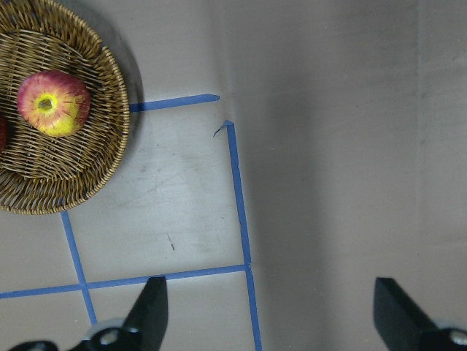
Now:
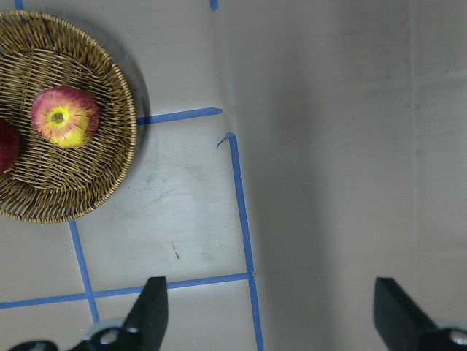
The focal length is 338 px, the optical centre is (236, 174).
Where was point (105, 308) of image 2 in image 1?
[99, 299]
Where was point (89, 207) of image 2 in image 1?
[81, 198]
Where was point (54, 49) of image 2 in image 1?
[41, 30]
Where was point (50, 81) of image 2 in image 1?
[38, 65]
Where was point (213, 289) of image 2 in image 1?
[209, 280]
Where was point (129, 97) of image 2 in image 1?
[121, 83]
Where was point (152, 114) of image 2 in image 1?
[145, 100]
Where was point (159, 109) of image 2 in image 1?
[153, 95]
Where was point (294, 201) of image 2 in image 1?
[293, 192]
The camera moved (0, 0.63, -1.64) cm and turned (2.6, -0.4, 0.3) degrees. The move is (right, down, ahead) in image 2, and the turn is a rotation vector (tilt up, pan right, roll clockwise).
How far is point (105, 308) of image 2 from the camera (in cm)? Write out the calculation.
In image 1: (99, 299)
Lens distortion: small
Without the rotation = (99, 299) rotated by (-2.6, 0.4, -0.3) degrees = (100, 317)
Parallax in y = 317 - 308 = 9 px, too small to triangulate
Estimated depth ≈ 48.8 cm
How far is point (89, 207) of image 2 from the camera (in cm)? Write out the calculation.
In image 1: (81, 198)
Lens distortion: small
Without the rotation = (81, 198) rotated by (-2.6, 0.4, -0.3) degrees = (83, 214)
Parallax in y = 214 - 207 = 7 px, too small to triangulate
Estimated depth ≈ 42.1 cm
